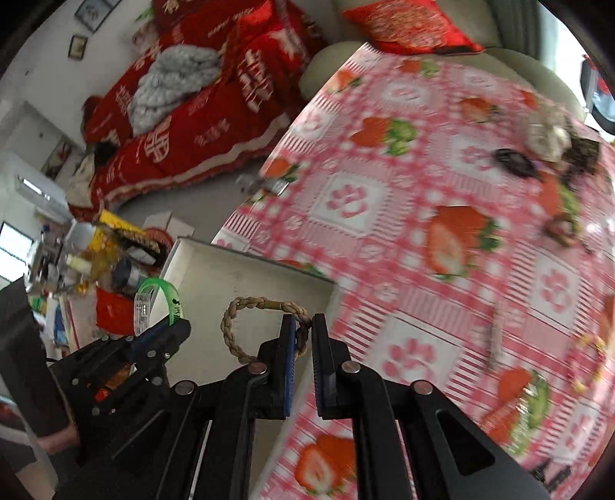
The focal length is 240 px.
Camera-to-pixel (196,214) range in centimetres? About 121.0 centimeters.
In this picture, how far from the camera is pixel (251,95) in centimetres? Its depth is about 72.5 centimeters.
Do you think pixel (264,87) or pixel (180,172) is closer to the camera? Pixel (264,87), I think.
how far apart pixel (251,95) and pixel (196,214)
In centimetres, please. Straight line: 72.7 centimeters.
